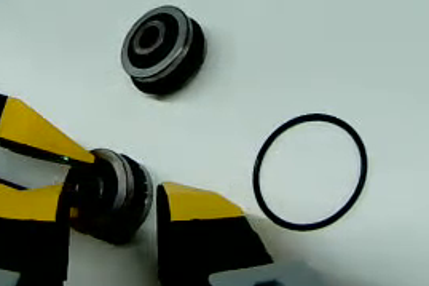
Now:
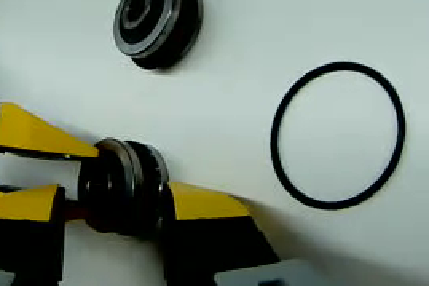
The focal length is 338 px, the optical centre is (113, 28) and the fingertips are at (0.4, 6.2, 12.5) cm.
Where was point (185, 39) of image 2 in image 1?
[188, 72]
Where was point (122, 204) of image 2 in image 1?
[111, 210]
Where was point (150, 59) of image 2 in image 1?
[153, 85]
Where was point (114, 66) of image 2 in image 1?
[113, 84]
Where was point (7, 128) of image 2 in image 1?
[10, 122]
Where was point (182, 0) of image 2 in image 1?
[192, 40]
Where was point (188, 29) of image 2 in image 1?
[192, 65]
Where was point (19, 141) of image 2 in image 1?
[21, 136]
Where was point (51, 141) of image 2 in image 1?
[52, 142]
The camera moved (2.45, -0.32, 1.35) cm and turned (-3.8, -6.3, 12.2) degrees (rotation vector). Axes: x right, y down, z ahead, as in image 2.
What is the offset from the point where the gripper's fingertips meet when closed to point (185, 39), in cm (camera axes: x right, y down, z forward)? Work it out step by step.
In image 1: (188, 72)
Lens distortion: small
With the camera's turn undone = (188, 72) rotated by (3.8, 6.3, -12.2) degrees = (233, 29)
Shift in x = 233 - 185 = 48 px
Pixels from centre = 233 - 113 = 120 px
Depth = (focal length · move right - pixels from centre · move ahead) / shift = (338 · 2.45 - 120 · 1.35) / 48 = (828.1 - 162) / 48 = 666.1 / 48 = 13.9 cm
Right of the camera = (x - centre x) · depth / focal length = (185 - 113) · 13.9 / 338 = 3.0 cm
Down from the camera = (y - centre y) · depth / focal length = (39 - 28) · 13.9 / 338 = 0.5 cm
Offset = (right, down, depth) - fingertips = (3.0, 0.5, 13.9) - (0.4, 6.2, 12.5) = (2.6, -5.7, 1.4) cm
Between the fingers? no
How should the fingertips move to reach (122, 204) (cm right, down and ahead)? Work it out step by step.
In image 1: (111, 210)
Lens distortion: significant, but it mostly cancels in the depth
With the camera's turn undone = (111, 210) rotated by (3.8, 6.3, -12.2) degrees = (183, 177)
Shift in x = 183 - 122 = 61 px
Pixels from centre = 183 - 113 = 70 px
Depth = (focal length · move right - pixels from centre · move ahead) / shift = (338 · 2.45 - 70 · 1.35) / 61 = (828.1 - 94.5) / 61 = 733.6 / 61 = 12.0 cm
Right of the camera ≈ 0.3 cm
Down from the camera ≈ 6.9 cm
Offset = (right, down, depth) - fingertips = (0.3, 6.9, 12.0) - (0.4, 6.2, 12.5) = (-0.1, 0.7, -0.5) cm
Between the fingers? yes
